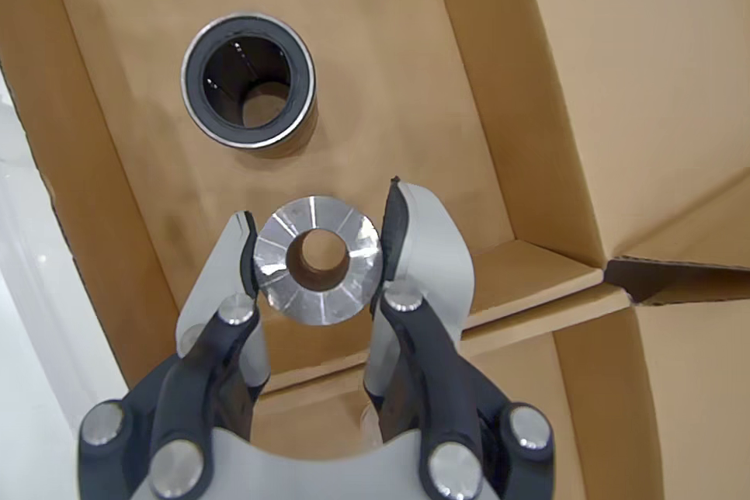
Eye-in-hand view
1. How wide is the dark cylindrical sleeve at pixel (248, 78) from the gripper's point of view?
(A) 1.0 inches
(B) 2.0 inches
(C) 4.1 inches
B
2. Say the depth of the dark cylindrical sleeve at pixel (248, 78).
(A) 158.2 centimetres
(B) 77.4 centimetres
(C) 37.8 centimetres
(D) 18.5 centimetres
D
